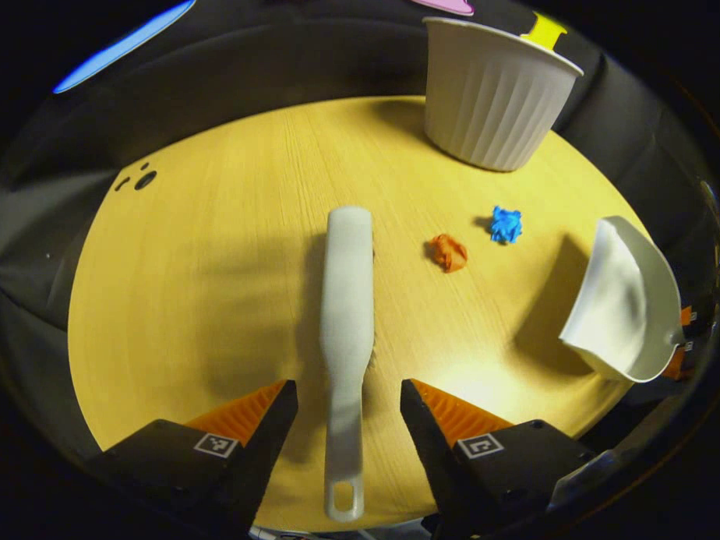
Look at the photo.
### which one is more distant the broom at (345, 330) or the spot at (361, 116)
spot at (361, 116)

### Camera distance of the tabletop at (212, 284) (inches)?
8.7

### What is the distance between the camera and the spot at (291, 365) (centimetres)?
19.2

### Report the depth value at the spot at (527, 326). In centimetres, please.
20.6

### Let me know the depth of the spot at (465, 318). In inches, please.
8.3

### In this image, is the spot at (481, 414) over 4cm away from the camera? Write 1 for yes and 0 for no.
1

